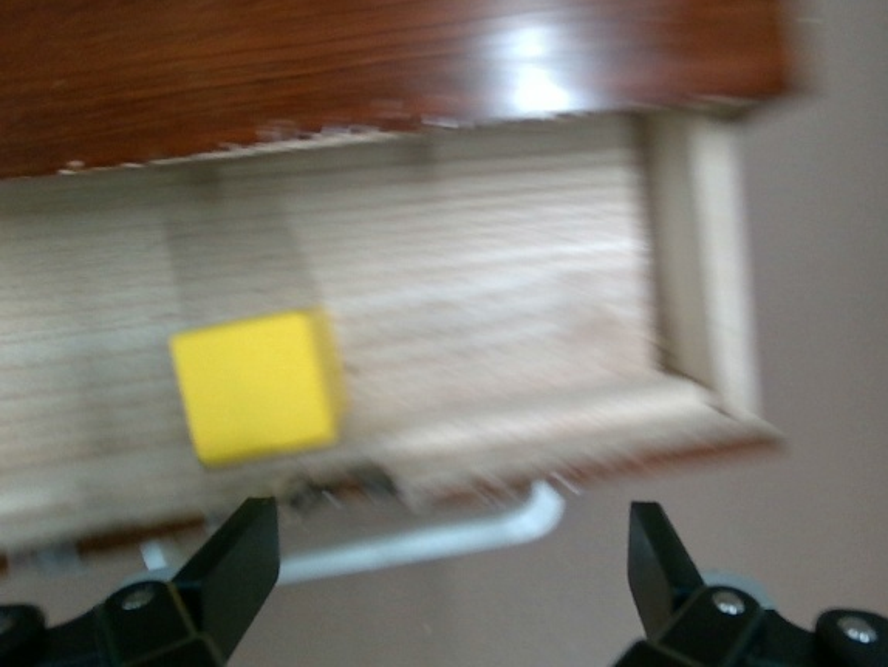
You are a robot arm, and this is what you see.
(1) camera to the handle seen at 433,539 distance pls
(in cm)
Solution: 34.9 centimetres
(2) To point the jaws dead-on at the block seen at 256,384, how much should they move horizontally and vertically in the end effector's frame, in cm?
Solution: 7.3 centimetres left, 2.4 centimetres up
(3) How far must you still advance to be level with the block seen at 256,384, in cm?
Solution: 4.7 centimetres
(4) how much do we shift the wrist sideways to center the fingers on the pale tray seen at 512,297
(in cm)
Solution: 1.8 centimetres right
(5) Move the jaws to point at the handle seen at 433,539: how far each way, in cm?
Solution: 2.6 centimetres left, 10.2 centimetres down
